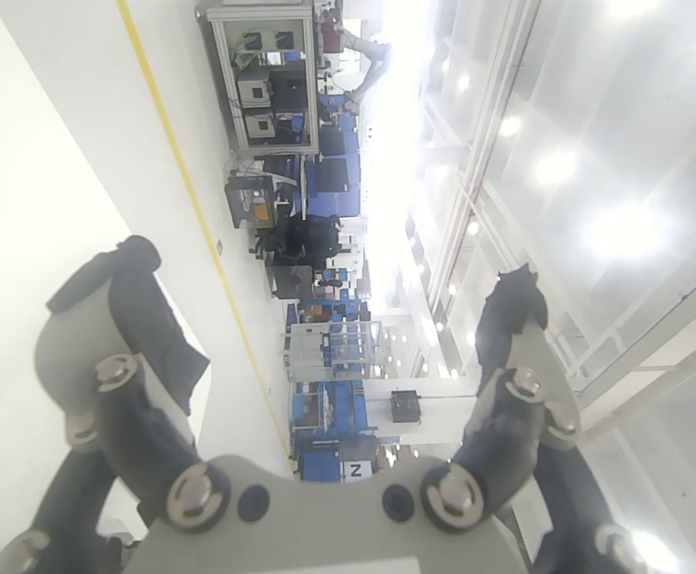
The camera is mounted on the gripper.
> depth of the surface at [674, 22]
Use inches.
Its depth is about 130.1 in.
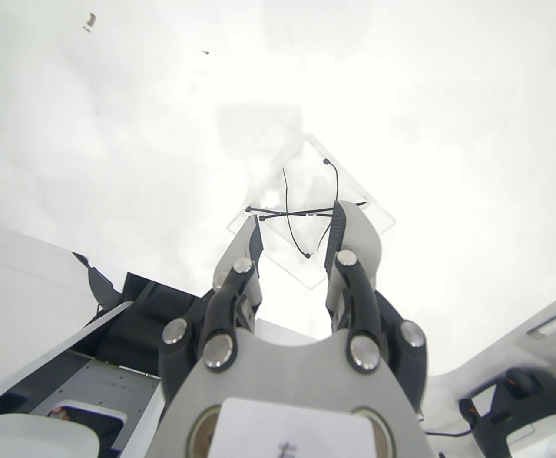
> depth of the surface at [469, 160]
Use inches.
Its depth is about 6.6 in.
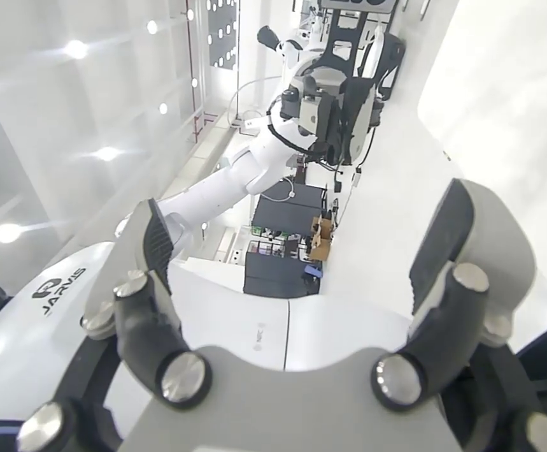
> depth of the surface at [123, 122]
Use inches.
Its depth is about 220.4 in.
